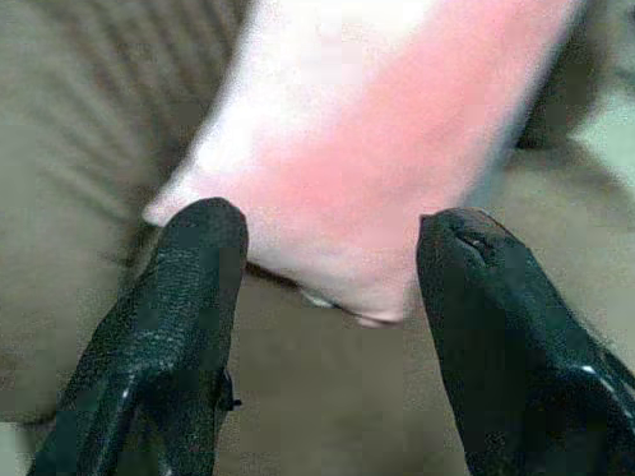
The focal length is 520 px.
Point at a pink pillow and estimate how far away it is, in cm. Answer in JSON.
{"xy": [412, 10], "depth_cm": 42.6}
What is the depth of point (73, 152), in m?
0.528
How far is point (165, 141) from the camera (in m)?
0.633
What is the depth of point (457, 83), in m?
0.433
